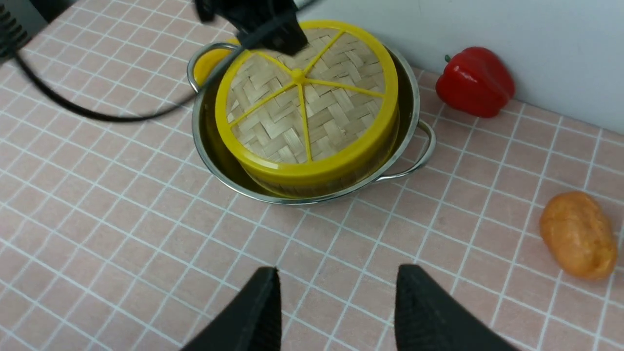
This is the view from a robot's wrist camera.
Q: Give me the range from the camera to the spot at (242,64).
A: Roughly 56.1 cm
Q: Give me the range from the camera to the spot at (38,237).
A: Roughly 57.6 cm
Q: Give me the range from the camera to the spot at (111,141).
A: Roughly 64.2 cm
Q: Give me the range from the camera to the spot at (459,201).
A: Roughly 53.3 cm
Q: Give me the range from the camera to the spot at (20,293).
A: Roughly 53.9 cm
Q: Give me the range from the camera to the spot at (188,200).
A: Roughly 57.8 cm
